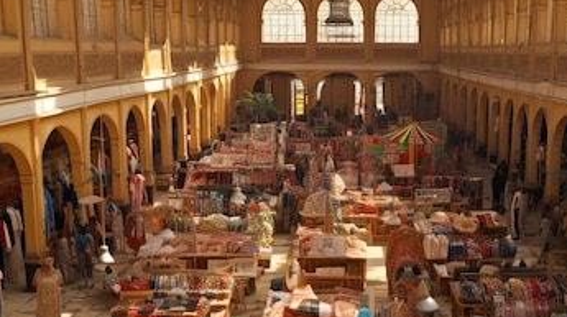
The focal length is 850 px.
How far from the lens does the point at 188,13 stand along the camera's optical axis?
37672 mm

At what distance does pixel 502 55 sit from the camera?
109 ft

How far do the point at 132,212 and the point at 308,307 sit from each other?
9806 mm

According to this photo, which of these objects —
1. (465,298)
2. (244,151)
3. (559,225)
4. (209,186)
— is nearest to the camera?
(465,298)

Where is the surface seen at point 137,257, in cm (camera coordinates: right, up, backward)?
(-358, -243, -2104)

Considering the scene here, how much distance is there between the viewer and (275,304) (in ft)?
50.3

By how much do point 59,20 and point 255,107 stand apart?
848 inches

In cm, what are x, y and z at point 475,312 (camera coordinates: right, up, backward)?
(357, -287, -1544)

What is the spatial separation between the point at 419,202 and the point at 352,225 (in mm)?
4008

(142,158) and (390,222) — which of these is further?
(142,158)

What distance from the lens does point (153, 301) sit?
16002mm

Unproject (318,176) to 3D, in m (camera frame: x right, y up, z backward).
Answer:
(1.11, -0.58, -27.25)

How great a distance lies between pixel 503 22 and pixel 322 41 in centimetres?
1993

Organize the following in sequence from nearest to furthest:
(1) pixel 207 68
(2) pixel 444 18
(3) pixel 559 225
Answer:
(3) pixel 559 225 < (1) pixel 207 68 < (2) pixel 444 18

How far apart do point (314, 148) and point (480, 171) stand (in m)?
7.95

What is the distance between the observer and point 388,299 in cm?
1585

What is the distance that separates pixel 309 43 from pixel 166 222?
101 ft

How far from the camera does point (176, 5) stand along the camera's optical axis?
117ft

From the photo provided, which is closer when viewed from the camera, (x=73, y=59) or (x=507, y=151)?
(x=73, y=59)

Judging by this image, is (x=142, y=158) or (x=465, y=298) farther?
(x=142, y=158)

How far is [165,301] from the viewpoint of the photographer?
15.8 m

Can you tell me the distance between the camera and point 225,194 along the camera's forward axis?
2475 centimetres

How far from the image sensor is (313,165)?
2916 cm
